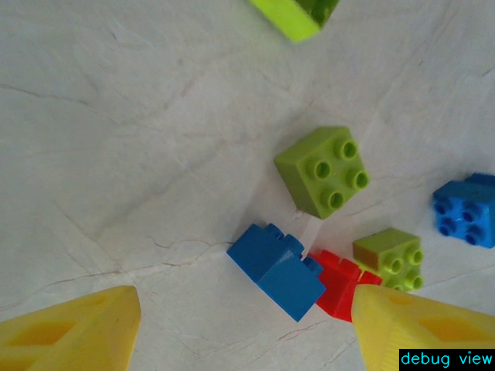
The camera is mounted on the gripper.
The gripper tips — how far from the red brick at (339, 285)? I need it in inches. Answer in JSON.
{"result_in": 2.5}

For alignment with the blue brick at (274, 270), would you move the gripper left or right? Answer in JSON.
{"result": "right"}

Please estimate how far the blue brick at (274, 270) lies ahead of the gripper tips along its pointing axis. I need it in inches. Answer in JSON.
{"result_in": 0.9}

